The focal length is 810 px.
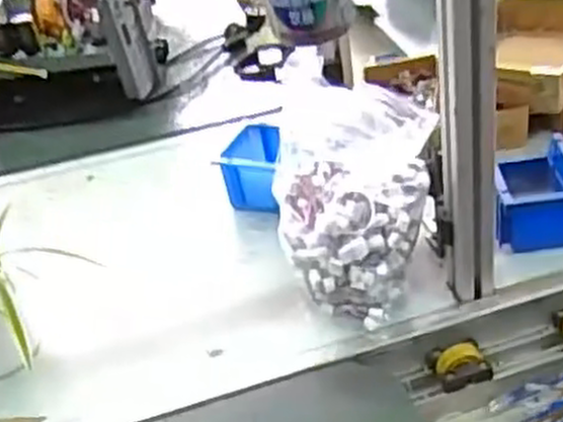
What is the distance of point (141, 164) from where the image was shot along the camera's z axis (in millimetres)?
1178

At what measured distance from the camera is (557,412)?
76.5 cm

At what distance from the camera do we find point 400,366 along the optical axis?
81.3cm

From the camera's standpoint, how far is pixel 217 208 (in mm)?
1057

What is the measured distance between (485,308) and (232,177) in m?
0.36

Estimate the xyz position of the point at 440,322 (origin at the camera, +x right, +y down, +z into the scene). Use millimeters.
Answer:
(166, 114, 806)

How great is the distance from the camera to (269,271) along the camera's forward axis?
925 millimetres

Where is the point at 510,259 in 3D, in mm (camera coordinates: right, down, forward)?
(256, 53, 865)

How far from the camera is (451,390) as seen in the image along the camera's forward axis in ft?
2.57

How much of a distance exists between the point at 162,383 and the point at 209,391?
1.96 inches

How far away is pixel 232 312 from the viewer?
85.9cm

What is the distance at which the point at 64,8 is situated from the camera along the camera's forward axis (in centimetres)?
131.2

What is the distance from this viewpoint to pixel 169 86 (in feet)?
4.43

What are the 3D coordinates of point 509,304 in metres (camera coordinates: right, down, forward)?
(0.242, 0.097, 0.817)
